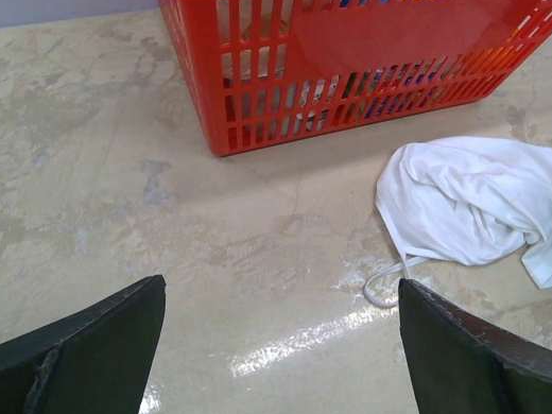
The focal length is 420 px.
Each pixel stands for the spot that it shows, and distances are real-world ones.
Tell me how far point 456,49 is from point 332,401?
0.357 m

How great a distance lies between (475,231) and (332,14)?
0.279 meters

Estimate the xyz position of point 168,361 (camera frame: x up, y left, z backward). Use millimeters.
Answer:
(-132, 91, -354)

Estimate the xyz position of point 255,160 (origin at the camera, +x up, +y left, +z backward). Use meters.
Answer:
(0.051, 0.022, -0.462)

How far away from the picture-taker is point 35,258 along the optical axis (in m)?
0.386

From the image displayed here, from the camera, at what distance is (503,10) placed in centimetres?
37.0

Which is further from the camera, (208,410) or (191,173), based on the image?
(191,173)

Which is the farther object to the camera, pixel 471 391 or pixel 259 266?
pixel 259 266

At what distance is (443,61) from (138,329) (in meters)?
0.416

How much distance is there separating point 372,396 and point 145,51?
0.466m

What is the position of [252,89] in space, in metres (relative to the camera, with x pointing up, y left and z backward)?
(0.101, 0.020, -0.360)

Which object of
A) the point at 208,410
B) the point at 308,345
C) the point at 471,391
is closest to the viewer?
the point at 471,391

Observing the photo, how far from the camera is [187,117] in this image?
481mm

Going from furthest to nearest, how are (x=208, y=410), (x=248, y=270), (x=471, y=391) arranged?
(x=248, y=270), (x=208, y=410), (x=471, y=391)

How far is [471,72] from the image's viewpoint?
1.524ft

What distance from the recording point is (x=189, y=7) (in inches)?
10.48

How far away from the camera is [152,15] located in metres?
0.557

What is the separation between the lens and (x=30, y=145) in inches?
17.40

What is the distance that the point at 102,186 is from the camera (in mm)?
428

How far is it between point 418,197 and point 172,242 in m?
0.268

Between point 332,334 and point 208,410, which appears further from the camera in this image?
point 332,334

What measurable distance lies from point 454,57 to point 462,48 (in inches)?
0.75

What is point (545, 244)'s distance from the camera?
1.447 feet
